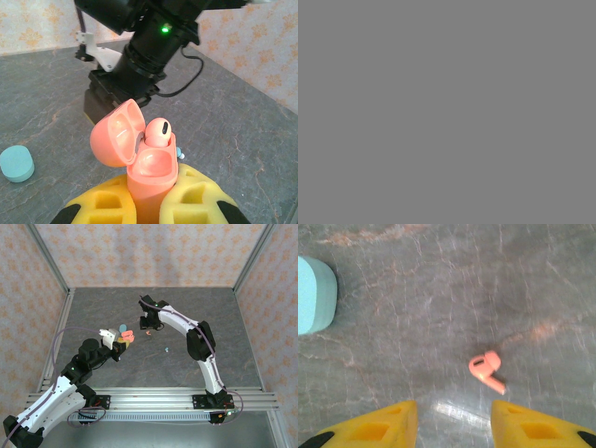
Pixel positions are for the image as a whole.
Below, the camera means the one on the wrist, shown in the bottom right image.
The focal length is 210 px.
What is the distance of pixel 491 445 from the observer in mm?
162

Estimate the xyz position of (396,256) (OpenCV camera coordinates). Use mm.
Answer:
(-37, -59, 152)

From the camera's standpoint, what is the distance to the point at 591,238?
0.386ft

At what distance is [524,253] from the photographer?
12.9 centimetres

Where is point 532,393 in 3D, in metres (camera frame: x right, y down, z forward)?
(0.061, 0.041, 0.145)

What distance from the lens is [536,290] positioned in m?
0.131

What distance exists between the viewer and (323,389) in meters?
0.196

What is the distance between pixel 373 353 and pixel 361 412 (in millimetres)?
60

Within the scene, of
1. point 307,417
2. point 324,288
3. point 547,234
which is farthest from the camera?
point 307,417

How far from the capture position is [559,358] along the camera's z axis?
5.35 inches

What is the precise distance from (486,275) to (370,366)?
121mm

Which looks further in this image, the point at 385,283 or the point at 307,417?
the point at 307,417

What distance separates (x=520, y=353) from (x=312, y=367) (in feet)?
0.607

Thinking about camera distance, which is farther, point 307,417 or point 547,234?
point 307,417

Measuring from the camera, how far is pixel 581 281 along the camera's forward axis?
12.3 centimetres

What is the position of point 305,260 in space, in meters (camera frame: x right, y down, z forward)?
(-0.099, -0.053, 0.145)

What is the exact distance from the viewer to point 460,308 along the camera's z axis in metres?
0.147

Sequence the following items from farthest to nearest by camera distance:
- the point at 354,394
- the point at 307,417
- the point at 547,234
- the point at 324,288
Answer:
the point at 307,417 → the point at 354,394 → the point at 324,288 → the point at 547,234

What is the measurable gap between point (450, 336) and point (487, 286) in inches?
1.78

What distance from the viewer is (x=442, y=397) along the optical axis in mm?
165

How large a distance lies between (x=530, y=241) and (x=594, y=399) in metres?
0.113

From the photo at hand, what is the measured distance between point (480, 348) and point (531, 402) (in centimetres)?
5.3

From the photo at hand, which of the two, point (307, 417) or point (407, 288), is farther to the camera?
point (307, 417)
